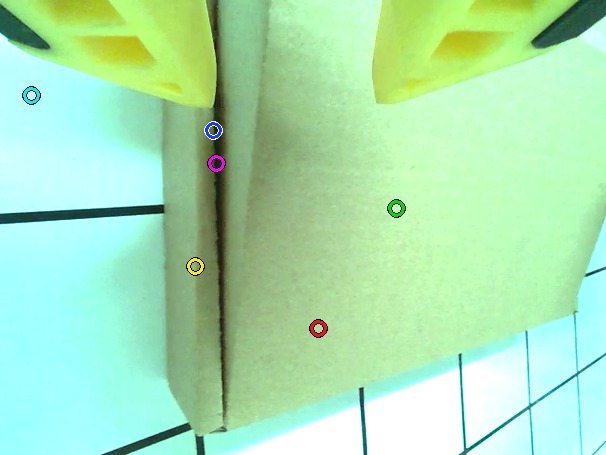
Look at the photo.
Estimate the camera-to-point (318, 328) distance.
Approx. 14.0 centimeters
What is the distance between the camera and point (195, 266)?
Approx. 12.3 centimeters
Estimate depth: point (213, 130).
Approx. 12.6 centimeters
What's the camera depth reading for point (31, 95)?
Approx. 13.8 centimeters
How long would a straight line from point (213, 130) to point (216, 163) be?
Approx. 1.1 centimeters
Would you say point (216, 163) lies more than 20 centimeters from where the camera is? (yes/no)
No
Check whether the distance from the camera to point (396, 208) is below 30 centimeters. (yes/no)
Yes
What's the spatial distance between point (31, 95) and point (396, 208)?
Approx. 14.6 centimeters
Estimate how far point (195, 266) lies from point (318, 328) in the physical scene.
Approx. 5.1 centimeters
